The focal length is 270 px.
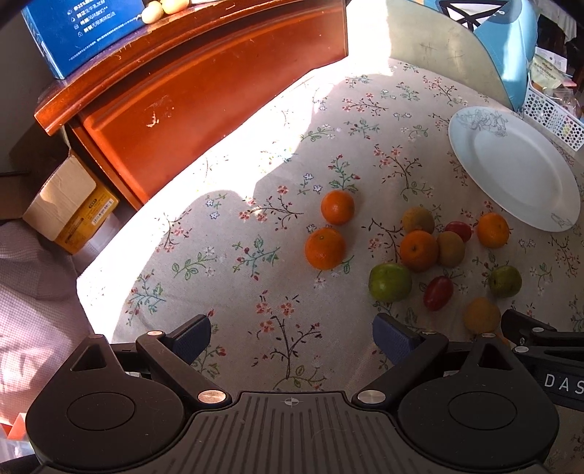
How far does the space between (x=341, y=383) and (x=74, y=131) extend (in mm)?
326

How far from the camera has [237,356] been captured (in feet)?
0.634

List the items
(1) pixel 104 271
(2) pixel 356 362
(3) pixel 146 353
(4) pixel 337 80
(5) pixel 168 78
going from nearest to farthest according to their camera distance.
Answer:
(3) pixel 146 353
(2) pixel 356 362
(5) pixel 168 78
(1) pixel 104 271
(4) pixel 337 80

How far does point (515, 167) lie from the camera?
0.779 ft

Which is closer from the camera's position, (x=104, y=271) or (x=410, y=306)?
(x=410, y=306)

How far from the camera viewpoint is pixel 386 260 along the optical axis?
21.6cm

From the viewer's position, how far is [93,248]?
1.239 feet

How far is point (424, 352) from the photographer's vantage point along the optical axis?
3.16 inches

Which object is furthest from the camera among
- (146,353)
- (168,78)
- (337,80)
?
(337,80)

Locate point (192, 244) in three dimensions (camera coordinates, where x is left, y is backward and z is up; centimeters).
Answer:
(9.6, -24.9, 0.7)

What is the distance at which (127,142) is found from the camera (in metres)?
0.234

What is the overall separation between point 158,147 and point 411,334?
30.5 cm

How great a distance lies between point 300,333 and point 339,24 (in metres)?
0.479

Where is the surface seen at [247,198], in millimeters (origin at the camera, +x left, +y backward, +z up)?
(46, -268, 54)

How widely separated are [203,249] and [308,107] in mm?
234

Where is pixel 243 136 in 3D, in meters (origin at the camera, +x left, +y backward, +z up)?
(0.062, -0.316, 0.145)

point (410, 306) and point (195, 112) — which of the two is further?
point (195, 112)

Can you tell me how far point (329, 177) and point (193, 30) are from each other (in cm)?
21.4

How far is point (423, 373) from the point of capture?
70 millimetres

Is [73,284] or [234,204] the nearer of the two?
[234,204]

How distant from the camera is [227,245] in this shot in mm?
243

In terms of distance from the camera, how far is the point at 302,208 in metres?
0.252

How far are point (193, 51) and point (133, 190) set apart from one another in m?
0.178
